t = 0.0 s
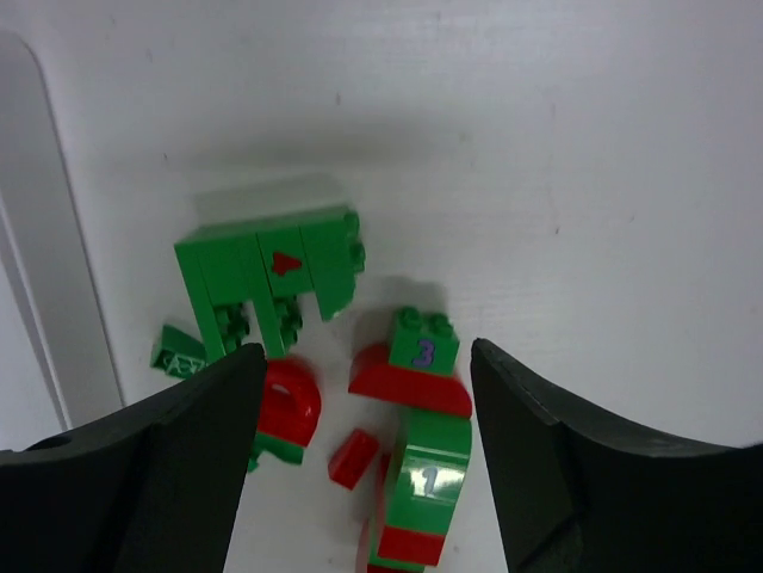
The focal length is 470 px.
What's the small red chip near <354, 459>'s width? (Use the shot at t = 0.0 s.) 0.8 inches.
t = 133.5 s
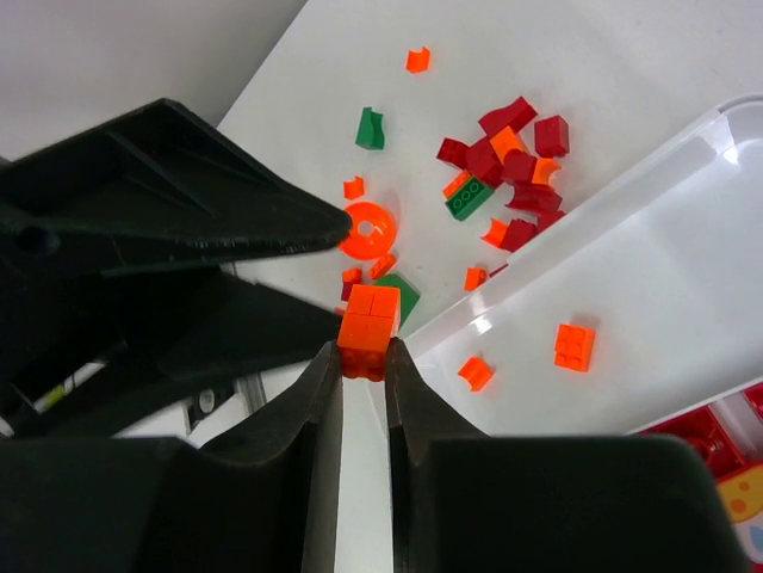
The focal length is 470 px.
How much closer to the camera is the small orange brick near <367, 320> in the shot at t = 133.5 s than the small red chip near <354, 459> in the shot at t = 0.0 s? 5.2 inches.
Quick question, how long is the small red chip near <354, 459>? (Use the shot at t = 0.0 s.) 1.4 inches.
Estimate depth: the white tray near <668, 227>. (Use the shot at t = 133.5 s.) 9.6 inches.
